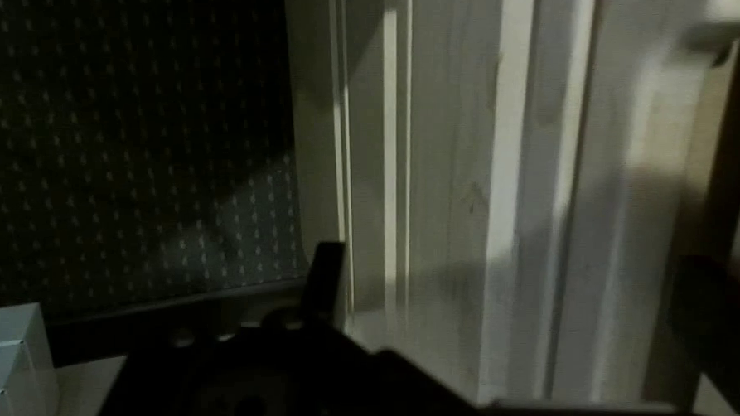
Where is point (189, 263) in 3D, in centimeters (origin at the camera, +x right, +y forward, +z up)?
(-26.0, 90.1, -8.0)

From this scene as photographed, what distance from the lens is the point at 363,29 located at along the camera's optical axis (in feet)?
1.23

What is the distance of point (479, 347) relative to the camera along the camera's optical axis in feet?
0.84

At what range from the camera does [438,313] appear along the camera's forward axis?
0.30 m

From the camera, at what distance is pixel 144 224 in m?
0.86

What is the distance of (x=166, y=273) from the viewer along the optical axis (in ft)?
2.95

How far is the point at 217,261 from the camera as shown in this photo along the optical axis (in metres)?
0.91

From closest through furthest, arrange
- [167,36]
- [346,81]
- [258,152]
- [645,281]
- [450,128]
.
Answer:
[645,281]
[450,128]
[346,81]
[167,36]
[258,152]

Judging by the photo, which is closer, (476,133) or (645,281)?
(645,281)

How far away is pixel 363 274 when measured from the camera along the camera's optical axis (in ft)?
1.55

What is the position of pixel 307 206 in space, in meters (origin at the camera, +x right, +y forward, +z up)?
(-0.075, 0.738, 0.002)

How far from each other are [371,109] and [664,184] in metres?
0.24

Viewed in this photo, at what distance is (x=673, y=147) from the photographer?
0.15m

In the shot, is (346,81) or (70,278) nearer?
(346,81)

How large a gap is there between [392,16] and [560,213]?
167 mm

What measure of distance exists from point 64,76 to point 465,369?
2.237 feet

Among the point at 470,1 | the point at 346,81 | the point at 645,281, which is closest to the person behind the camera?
the point at 645,281

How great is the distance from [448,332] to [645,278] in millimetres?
141

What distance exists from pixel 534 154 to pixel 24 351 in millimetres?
615

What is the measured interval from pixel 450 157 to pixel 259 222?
67.5cm

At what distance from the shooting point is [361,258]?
1.549ft

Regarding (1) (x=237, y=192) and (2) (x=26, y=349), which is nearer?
(2) (x=26, y=349)

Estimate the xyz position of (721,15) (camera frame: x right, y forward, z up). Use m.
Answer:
(0.073, 0.121, 0.040)
